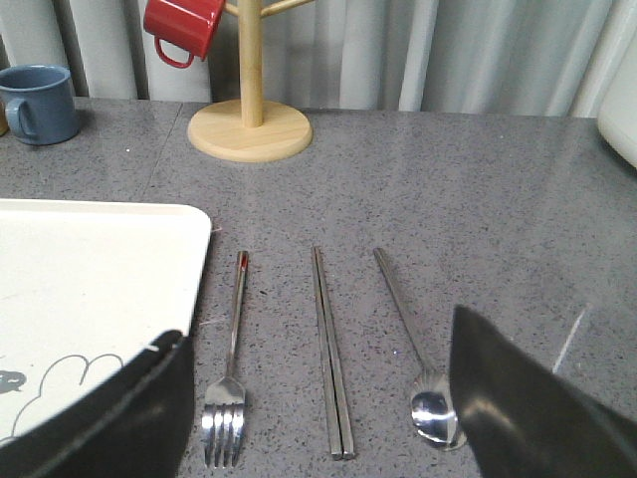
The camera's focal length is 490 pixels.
Range to the surface at (329, 274)?

The image puts the surface at (329, 274) at a depth of 16 inches.

Estimate how far from the lens the surface at (196, 228) is.

The z-distance from the camera to the surface at (196, 228) is 17 inches.

Which is nearer to us in this shot, the surface at (438, 277) or the surface at (602, 101)?

Comparing how far the surface at (438, 277) and the surface at (602, 101) are from the camera, the nearer is the surface at (438, 277).

